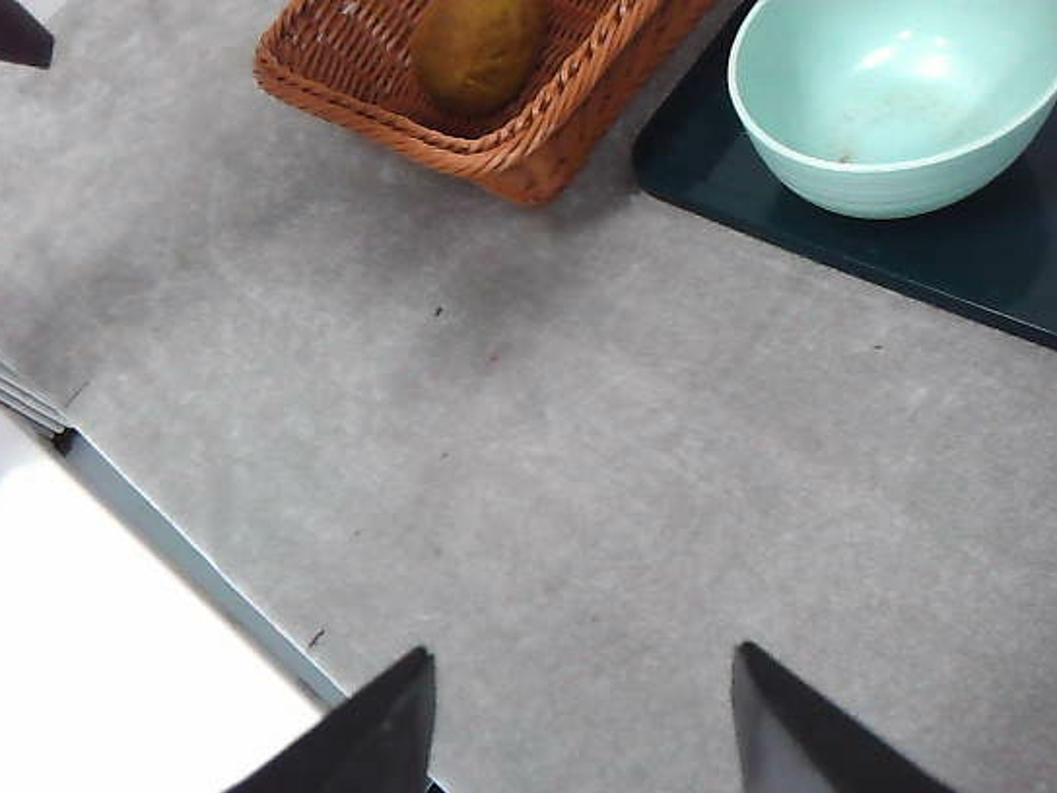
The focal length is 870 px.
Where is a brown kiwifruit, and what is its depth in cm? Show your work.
Position in the image: (477, 47)
Edges: (410, 61), (539, 61)
Size in pixels = 539 - 410 = 129 px
Physical size ≈ 6.3 cm
Depth = focal length × physical size / size in pixels = 870 × 6.3 / 129 = 42.5 cm
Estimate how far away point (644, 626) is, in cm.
31.6
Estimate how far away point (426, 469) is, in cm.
37.6
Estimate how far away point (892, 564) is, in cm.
29.8
